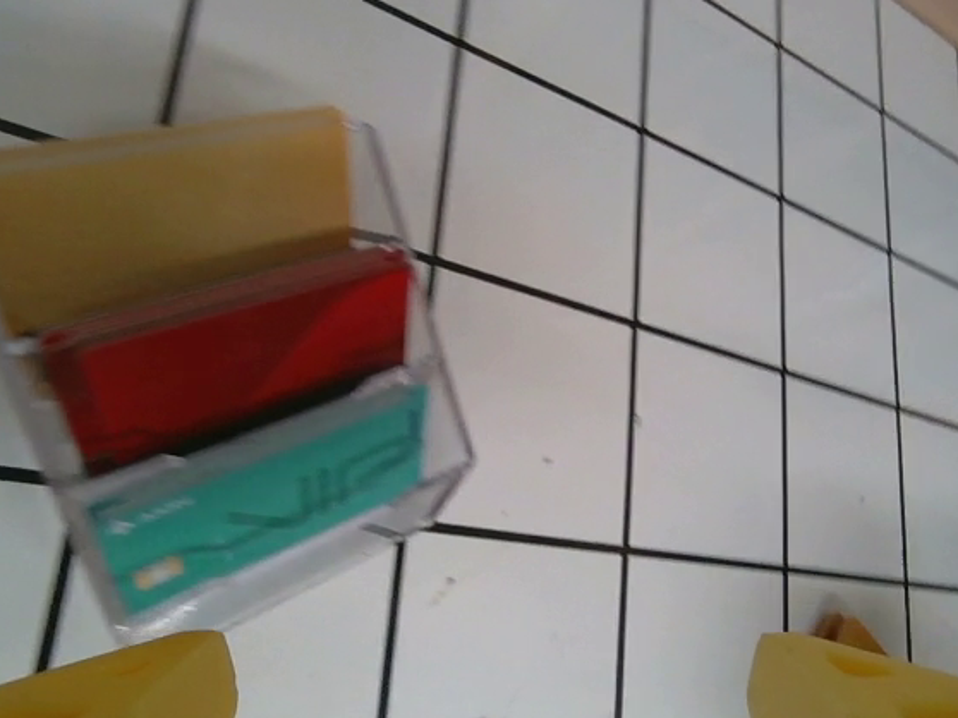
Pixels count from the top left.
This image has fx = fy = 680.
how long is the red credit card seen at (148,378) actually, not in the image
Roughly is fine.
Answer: about 9cm
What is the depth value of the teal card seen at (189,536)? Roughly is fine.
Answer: about 16cm
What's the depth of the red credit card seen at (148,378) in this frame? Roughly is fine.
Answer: about 16cm
